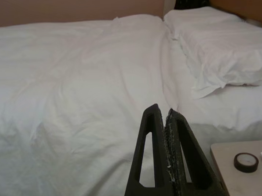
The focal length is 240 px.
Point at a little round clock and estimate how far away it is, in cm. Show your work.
Pixel: (246, 162)
Edges: (234, 160), (258, 165)
Size in pixels = sqrt((258 - 234)**2 + (165 - 160)**2) = 25 px
Real size ~ 5.5 cm
Depth = focal length * real size / size in pixels = 240 * 5.5 / 25 = 52.8 cm
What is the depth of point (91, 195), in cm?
64.2
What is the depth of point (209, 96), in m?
0.739
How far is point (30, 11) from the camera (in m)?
2.635
